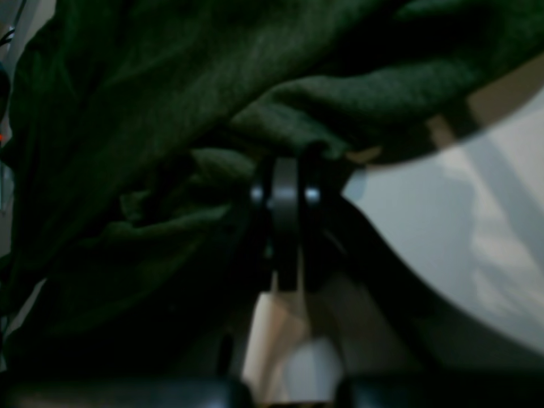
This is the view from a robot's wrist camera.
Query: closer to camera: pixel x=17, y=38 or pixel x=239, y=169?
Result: pixel x=239, y=169
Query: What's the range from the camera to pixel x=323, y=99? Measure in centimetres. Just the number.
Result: 10.4
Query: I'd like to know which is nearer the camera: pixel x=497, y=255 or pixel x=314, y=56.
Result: pixel x=497, y=255
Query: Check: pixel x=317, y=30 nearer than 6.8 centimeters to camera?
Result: No.
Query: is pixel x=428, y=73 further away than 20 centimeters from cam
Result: No.
